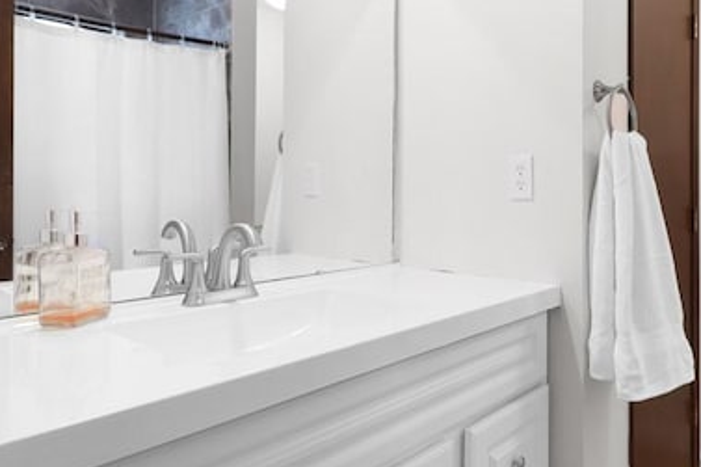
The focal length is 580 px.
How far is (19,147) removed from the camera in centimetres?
114

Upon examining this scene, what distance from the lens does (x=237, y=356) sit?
0.88 m

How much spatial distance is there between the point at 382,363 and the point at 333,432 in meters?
0.12

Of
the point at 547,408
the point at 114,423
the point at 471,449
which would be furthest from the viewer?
the point at 547,408

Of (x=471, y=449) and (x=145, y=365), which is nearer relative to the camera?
(x=145, y=365)

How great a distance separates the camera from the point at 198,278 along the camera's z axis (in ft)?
4.17

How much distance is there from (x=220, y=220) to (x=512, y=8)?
88 cm

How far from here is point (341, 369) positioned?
0.85 m

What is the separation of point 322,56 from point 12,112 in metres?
0.78

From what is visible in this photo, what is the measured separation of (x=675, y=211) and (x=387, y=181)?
99cm

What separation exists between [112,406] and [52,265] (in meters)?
0.49

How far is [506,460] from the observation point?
1.20 meters

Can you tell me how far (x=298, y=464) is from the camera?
83cm

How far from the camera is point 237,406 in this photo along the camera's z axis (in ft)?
2.43

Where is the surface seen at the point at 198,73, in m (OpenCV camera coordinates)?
(-0.34, -0.37, 1.39)

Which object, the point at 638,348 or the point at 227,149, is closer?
the point at 638,348

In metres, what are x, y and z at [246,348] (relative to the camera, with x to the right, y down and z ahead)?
(-0.17, 0.19, 1.03)

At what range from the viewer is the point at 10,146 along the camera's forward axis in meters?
1.13

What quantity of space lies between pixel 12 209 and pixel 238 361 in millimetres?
599

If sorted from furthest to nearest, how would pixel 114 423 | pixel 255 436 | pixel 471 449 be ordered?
pixel 471 449 > pixel 255 436 > pixel 114 423

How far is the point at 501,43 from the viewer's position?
4.62 feet

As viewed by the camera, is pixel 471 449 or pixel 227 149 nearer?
pixel 471 449

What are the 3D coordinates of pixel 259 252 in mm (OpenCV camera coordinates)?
(-211, 40, 1472)
